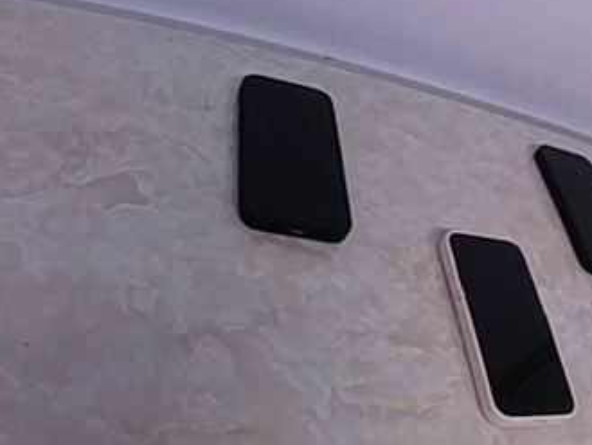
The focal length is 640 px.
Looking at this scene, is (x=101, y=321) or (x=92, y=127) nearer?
(x=101, y=321)

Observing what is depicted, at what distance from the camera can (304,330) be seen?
0.368m

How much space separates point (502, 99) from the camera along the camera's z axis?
658 millimetres

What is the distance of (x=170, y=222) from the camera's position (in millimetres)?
383

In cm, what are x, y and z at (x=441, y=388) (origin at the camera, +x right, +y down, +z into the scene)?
(8.9, 10.2, 37.6)

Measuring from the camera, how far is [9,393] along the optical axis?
279mm

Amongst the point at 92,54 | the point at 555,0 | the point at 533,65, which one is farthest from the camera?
the point at 533,65

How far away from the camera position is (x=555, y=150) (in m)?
0.591

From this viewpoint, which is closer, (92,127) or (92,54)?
(92,127)

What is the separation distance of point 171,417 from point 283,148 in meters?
0.214

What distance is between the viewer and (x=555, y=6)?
56.9 centimetres

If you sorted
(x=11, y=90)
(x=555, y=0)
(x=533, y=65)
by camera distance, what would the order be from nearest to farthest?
(x=11, y=90)
(x=555, y=0)
(x=533, y=65)

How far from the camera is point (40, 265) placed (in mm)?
331

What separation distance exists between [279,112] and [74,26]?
7.11 inches

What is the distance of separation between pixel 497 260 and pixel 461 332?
7.3cm

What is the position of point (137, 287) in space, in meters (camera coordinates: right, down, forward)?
(-0.088, 0.036, 0.346)

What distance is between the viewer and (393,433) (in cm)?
34.4

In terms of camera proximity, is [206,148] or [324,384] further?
[206,148]

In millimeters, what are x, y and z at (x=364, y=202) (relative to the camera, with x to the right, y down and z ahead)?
(50, -14, 460)

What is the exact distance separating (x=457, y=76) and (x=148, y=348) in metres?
0.446

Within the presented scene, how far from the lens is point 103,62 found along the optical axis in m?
0.456

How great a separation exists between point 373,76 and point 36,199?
36.1 centimetres

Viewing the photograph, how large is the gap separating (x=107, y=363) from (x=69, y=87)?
21.3 centimetres
